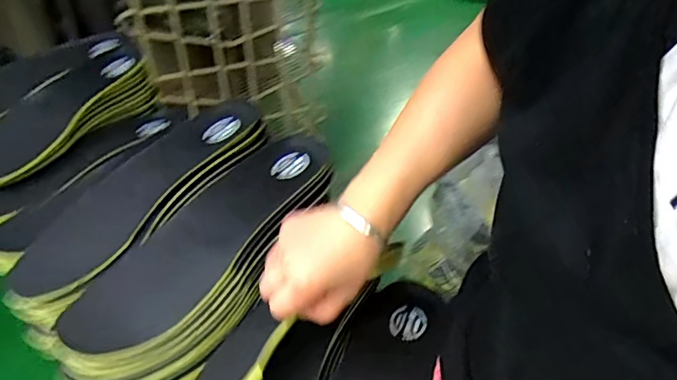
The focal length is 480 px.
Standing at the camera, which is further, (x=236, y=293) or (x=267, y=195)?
(x=267, y=195)

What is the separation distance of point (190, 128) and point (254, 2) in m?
1.22

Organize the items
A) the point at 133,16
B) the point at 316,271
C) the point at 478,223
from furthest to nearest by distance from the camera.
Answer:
the point at 133,16 > the point at 478,223 > the point at 316,271

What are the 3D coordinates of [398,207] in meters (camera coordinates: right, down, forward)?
(0.046, 0.014, 0.368)

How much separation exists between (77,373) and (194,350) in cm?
9.6

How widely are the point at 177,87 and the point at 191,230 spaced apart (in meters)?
1.30

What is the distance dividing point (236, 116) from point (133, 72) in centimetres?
24.3

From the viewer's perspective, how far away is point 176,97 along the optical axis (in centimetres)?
168.0

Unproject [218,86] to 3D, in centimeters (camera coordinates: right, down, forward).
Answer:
(-43.7, -37.7, 176.6)

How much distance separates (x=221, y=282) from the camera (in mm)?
451

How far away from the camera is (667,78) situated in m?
0.16

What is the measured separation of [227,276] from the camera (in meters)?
0.46

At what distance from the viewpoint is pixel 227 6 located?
1.60m

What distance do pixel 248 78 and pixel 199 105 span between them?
215 mm

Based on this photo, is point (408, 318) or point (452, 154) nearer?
point (452, 154)

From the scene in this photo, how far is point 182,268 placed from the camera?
46.1cm

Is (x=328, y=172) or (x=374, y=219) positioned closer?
(x=374, y=219)

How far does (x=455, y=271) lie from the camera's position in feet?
4.74

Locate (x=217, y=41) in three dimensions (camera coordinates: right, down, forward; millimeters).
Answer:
(-421, -516, 1679)

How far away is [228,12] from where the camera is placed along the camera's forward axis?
1.62m

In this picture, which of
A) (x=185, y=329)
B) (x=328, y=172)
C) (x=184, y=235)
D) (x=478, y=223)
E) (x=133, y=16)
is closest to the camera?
(x=185, y=329)

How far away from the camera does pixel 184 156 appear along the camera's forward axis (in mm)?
597

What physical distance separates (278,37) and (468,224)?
103.4 cm
